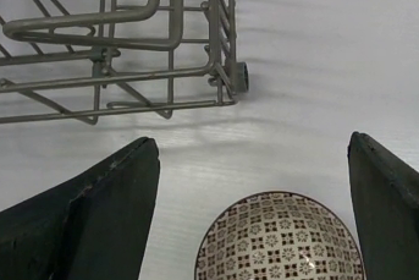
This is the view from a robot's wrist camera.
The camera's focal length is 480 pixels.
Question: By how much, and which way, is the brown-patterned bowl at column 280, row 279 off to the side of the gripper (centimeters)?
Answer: right by 1.3 cm

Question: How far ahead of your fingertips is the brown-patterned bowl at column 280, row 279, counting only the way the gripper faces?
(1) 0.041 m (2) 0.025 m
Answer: 1

